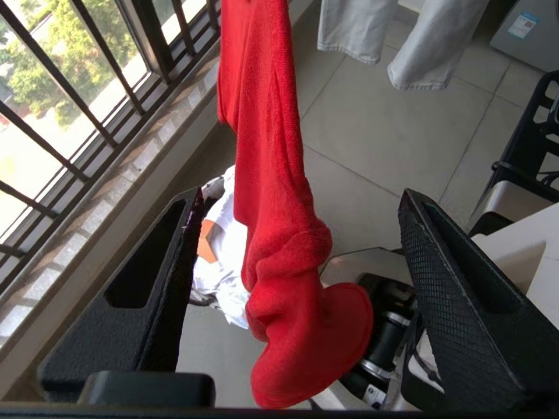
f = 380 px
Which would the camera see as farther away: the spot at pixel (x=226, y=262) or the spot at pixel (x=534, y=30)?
spot at pixel (x=534, y=30)
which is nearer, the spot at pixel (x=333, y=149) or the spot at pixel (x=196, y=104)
spot at pixel (x=196, y=104)
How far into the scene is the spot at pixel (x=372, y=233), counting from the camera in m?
1.29
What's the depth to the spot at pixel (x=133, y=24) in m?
0.94
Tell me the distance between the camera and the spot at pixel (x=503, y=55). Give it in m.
1.51
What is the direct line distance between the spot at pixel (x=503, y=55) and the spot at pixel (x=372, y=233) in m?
0.91
